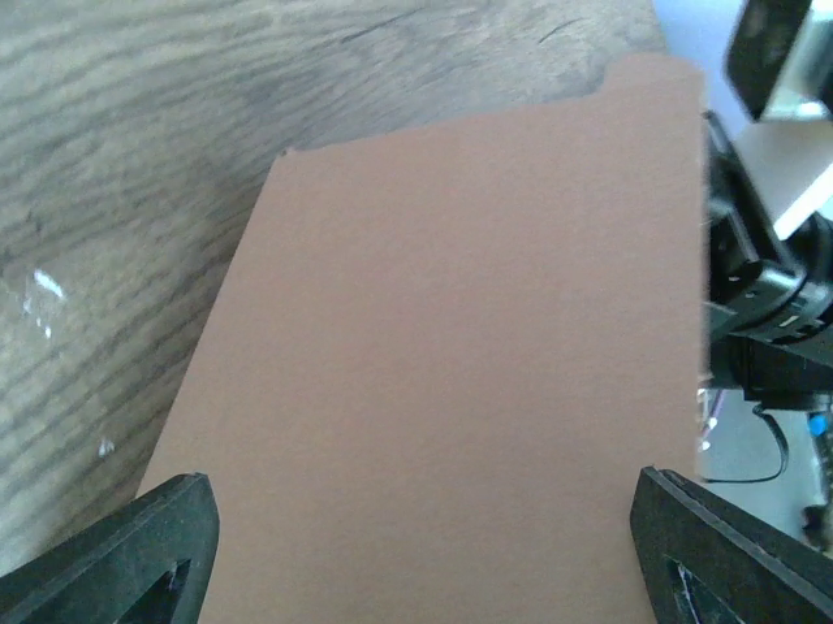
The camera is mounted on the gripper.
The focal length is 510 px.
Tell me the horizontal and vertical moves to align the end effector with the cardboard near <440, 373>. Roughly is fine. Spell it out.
right: four millimetres, up: four millimetres
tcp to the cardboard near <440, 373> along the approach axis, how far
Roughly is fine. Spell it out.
thirty-nine millimetres
